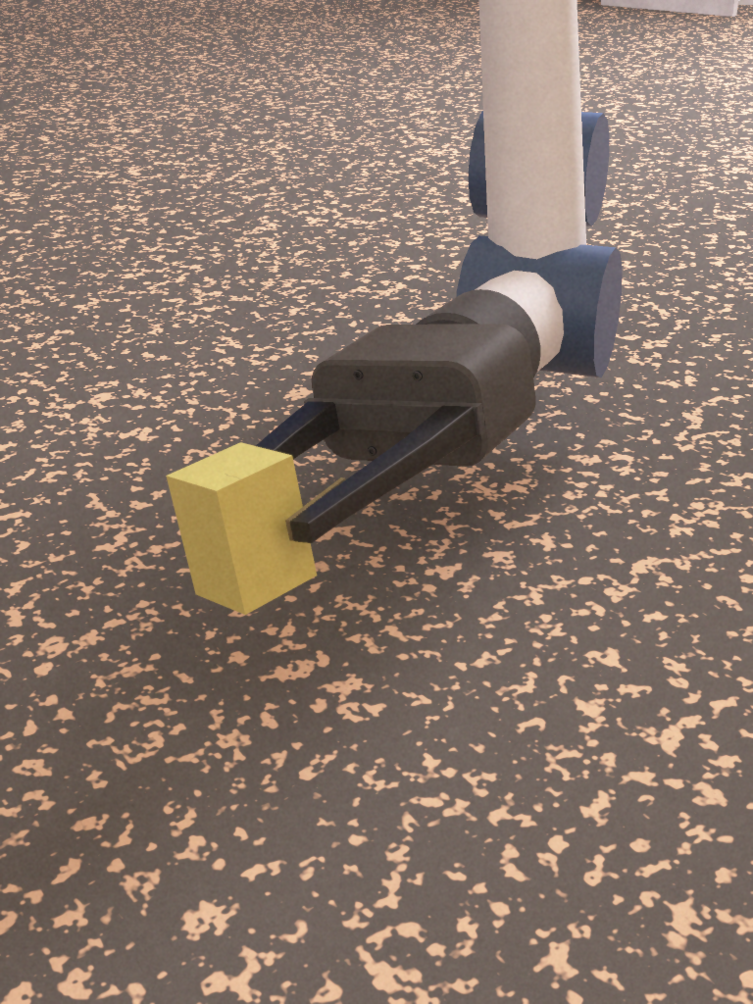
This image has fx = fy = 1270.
the camera and the block near x=240, y=526 less than 100 cm apart? Yes.
What's the camera's distance to the spot at pixel x=443, y=312? (Unit: cm) Digits only. 67.1
What distance is there between the spot at pixel x=559, y=268 and the block near x=240, y=526? (Unit: cm) Digits only. 31.1
Depth to the spot at pixel x=457, y=388, please. (Unit: cm) Digits only. 60.8
How much larger is the depth of the spot at pixel x=427, y=343 than that of the spot at pixel x=245, y=549? (Unit: cm) Digits only. 12.5
In three-dimensional space, how far apart are the spot at pixel x=457, y=388 and the spot at pixel x=476, y=186? (Unit: cm) Digits only. 33.8
Check whether the spot at pixel x=606, y=146 lies at a greater depth than the spot at pixel x=559, y=268. Yes.
